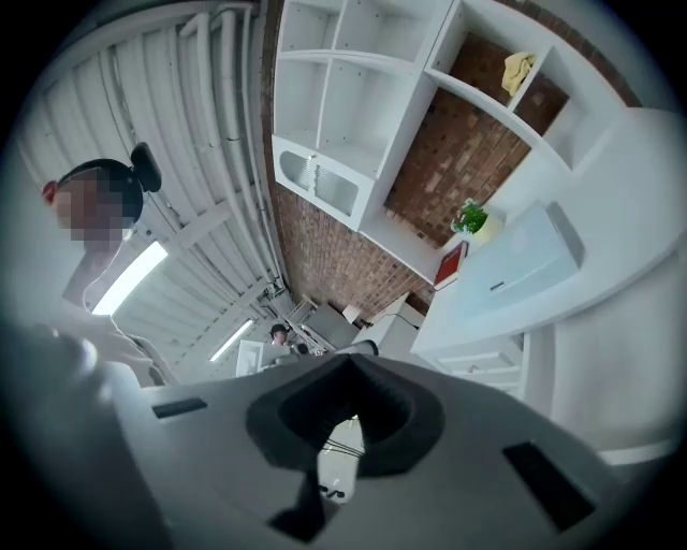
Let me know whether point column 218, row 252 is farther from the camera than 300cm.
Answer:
nope
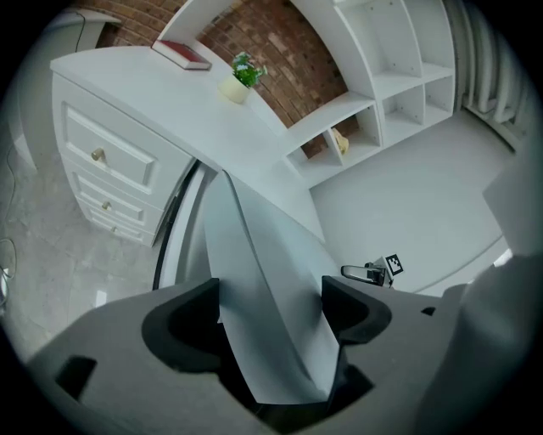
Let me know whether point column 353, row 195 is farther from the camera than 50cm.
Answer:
yep
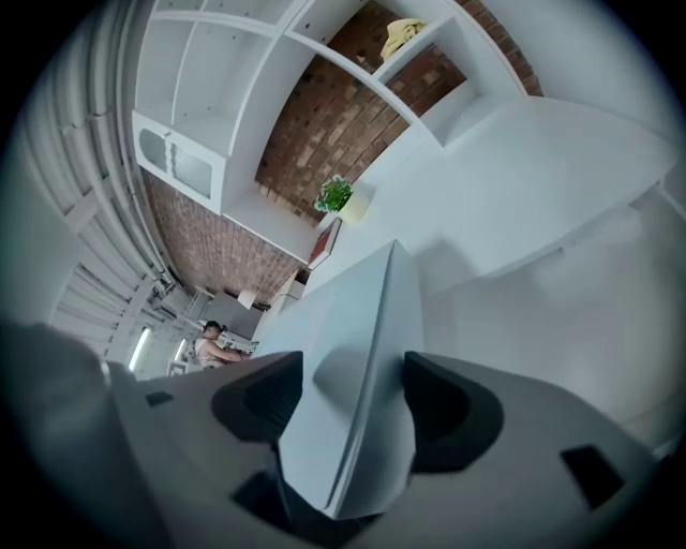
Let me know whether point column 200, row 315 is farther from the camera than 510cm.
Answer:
nope
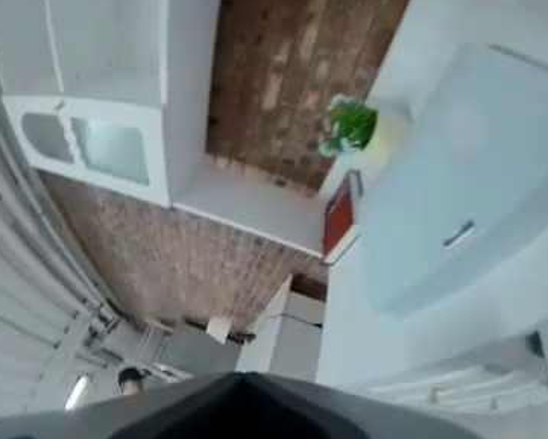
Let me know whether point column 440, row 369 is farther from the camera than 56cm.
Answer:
nope
